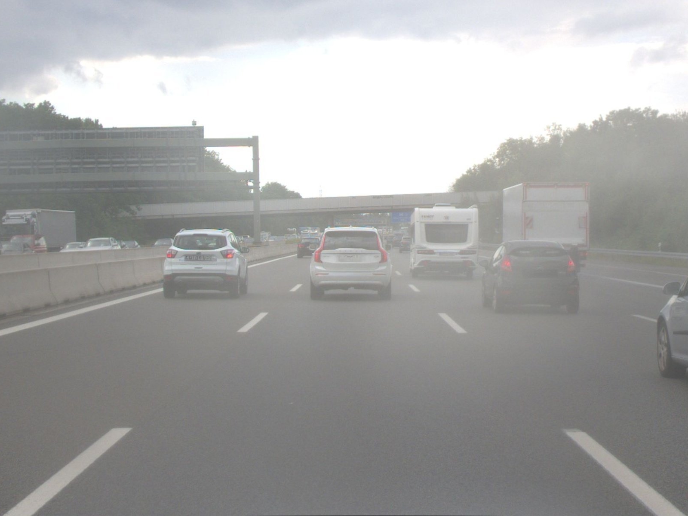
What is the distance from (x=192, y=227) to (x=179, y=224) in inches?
12.4

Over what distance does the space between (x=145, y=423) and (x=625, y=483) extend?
4322mm

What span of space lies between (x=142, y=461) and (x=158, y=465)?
246 millimetres

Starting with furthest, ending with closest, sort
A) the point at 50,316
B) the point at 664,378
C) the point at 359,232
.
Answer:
the point at 359,232 → the point at 50,316 → the point at 664,378

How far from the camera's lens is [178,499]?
8.52 m

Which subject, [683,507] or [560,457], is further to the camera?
[560,457]

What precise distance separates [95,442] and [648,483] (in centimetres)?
379

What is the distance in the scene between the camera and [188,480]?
915cm

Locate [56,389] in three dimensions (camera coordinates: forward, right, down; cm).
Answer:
(1443, -281, 128)

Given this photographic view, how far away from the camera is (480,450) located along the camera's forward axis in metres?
10.6

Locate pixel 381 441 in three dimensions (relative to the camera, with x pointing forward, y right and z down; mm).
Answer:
(11003, 282, 1363)

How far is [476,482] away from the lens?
29.8ft

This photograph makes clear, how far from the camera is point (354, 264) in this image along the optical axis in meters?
33.2

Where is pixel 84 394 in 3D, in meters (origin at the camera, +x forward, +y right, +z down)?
(14.29, -2.50, 1.32)

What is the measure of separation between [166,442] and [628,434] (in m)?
3.51

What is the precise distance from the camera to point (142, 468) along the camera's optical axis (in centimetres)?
963

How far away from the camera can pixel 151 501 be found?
27.8 feet

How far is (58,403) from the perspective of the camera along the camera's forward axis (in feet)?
44.3

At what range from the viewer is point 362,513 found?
8.10 metres

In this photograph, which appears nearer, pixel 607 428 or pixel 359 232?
pixel 607 428

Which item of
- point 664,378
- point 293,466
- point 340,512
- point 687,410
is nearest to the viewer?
point 340,512

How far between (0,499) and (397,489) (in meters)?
2.51

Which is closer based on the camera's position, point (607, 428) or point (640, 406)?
point (607, 428)
